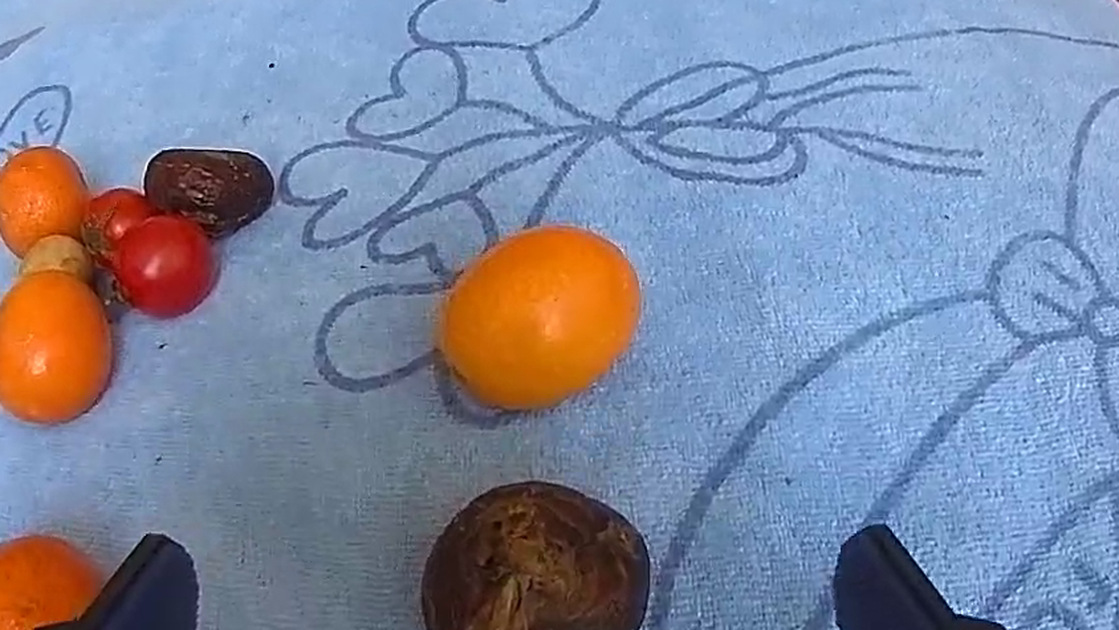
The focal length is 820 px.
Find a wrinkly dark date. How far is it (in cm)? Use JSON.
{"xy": [224, 190], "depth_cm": 22.4}
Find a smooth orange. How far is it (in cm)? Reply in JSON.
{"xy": [540, 315], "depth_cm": 16.4}
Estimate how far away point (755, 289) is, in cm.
19.6
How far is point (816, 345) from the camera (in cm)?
18.2
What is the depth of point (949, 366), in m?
0.172
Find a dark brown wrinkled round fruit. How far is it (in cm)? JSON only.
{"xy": [533, 590], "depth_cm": 12.9}
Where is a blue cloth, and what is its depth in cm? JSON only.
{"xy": [968, 285], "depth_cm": 18.7}
